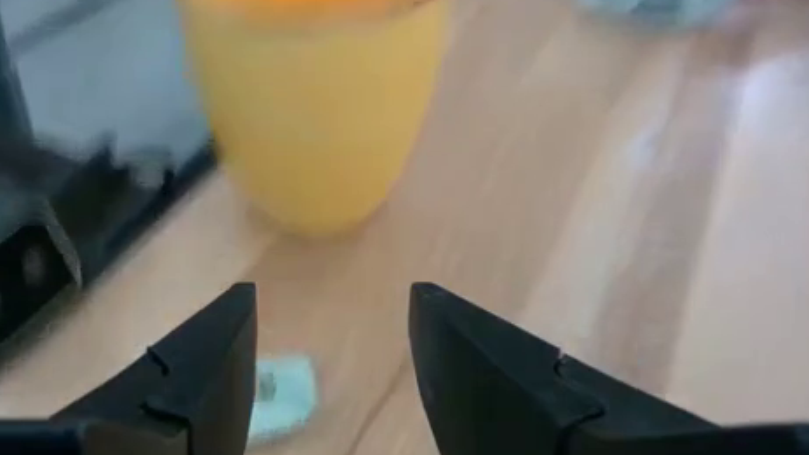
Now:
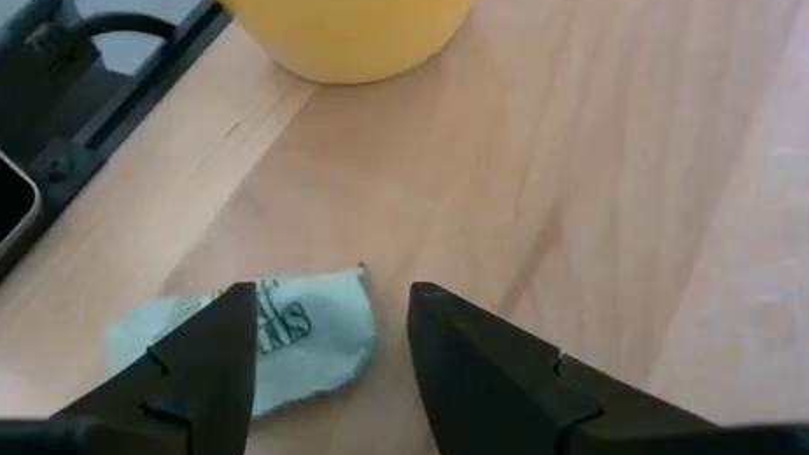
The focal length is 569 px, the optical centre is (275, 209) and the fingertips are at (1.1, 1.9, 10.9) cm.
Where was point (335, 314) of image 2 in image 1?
[293, 385]
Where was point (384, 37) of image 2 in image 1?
[337, 187]
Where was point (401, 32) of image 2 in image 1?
[349, 184]
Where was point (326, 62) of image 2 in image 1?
[293, 202]
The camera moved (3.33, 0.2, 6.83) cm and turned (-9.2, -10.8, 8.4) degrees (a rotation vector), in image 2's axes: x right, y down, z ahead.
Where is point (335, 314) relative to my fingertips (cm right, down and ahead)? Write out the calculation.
In image 1: (293, 385)
Lens distortion: small
With the camera's turn undone = (293, 385) rotated by (9.2, 10.8, -8.4) degrees = (419, 280)
Shift in x = 419 - 335 = 84 px
Pixels from centre = 419 - 275 = 144 px
Depth = (focal length × move right - pixels from centre × move ahead) / shift = (569 × 3.33 - 144 × 6.83) / 84 = (1894.77 - 983.52) / 84 = 911.25 / 84 = 10.8 cm
Right of the camera = (x - centre x) × depth / focal length = (335 - 275) × 10.8 / 569 = 1.1 cm
Down from the camera = (y - centre y) × depth / focal length = (314 - 209) × 10.8 / 569 = 2.0 cm
From the fingertips = (right, down, depth) - fingertips = (1.1, 2.0, 10.8) - (1.1, 1.9, 10.9) = (0.0, 0.1, -0.1) cm
Between the fingers? yes
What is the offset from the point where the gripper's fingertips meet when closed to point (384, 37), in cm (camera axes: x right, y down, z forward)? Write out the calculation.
In image 1: (337, 187)
Lens distortion: small
With the camera's turn undone = (337, 187) rotated by (9.2, 10.8, -8.4) degrees = (440, 74)
Shift in x = 440 - 384 = 56 px
Pixels from centre = 440 - 275 = 165 px
Depth = (focal length × move right - pixels from centre × move ahead) / shift = (569 × 3.33 - 165 × 6.83) / 56 = (1894.77 - 1126.95) / 56 = 767.82 / 56 = 13.7 cm
Right of the camera = (x - centre x) × depth / focal length = (384 - 275) × 13.7 / 569 = 2.6 cm
Down from the camera = (y - centre y) × depth / focal length = (37 - 209) × 13.7 / 569 = -4.1 cm
From the fingertips = (right, down, depth) - fingertips = (2.6, -4.1, 13.7) - (1.1, 1.9, 10.9) = (1.5, -6.0, 2.8) cm
Between the fingers? no
